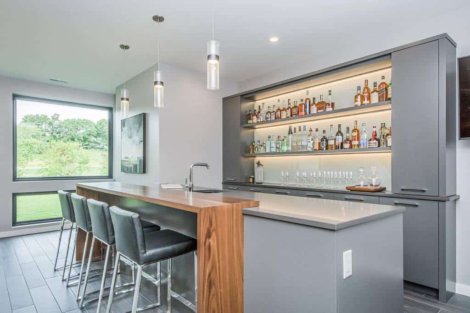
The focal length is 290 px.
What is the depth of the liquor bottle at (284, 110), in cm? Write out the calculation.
Opposite edges: (283, 100), (284, 118)
True size ≈ 26.2 cm
Size in the image = sqrt((284 - 283)^2 + (118 - 100)^2) = 18 px
Depth = focal length * true size / size in the image = 290 * 26.2 / 18 = 422.1 cm
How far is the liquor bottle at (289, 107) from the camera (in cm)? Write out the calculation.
Opposite edges: (288, 98), (288, 117)
True size ≈ 27.2 cm
Size in the image = 117 - 98 = 19 px
Depth = focal length * true size / size in the image = 290 * 27.2 / 19 = 415.2 cm
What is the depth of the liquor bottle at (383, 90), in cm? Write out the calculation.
Opposite edges: (383, 75), (382, 102)
True size ≈ 28.9 cm
Size in the image = sqrt((383 - 382)^2 + (102 - 75)^2) = 27 px
Depth = focal length * true size / size in the image = 290 * 28.9 / 27 = 310.4 cm
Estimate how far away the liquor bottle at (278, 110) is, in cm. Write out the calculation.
Opposite edges: (278, 99), (278, 119)
True size ≈ 30.4 cm
Size in the image = 119 - 99 = 20 px
Depth = focal length * true size / size in the image = 290 * 30.4 / 20 = 440.8 cm
